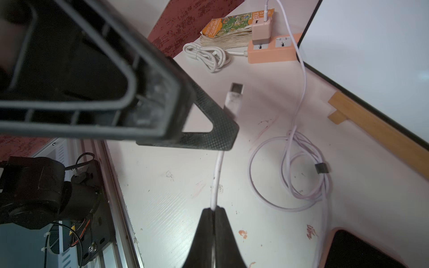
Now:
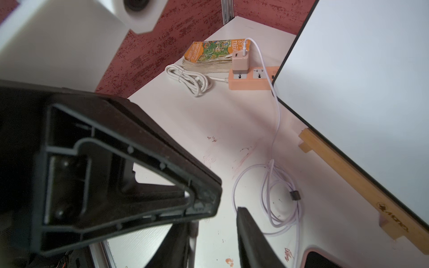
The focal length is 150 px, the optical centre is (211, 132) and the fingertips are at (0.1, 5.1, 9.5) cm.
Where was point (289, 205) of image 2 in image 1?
[314, 180]
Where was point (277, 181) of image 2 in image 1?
[300, 153]
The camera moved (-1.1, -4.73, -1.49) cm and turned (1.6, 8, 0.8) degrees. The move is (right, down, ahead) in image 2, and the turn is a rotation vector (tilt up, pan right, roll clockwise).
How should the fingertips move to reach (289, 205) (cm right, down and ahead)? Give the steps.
Match in image 1: (314, 180)
Lens distortion: small, but non-square pixels can throw off triangulation
Depth by eye ≈ 26.8 cm
Right of the camera ≈ 13.9 cm
Down from the camera ≈ 12.2 cm
Offset = (right, down, depth) - fingertips = (13.9, 12.2, 26.8) - (0.1, 5.1, 9.5) = (13.8, 7.1, 17.3) cm
Would closing now pinch that exact spot? no
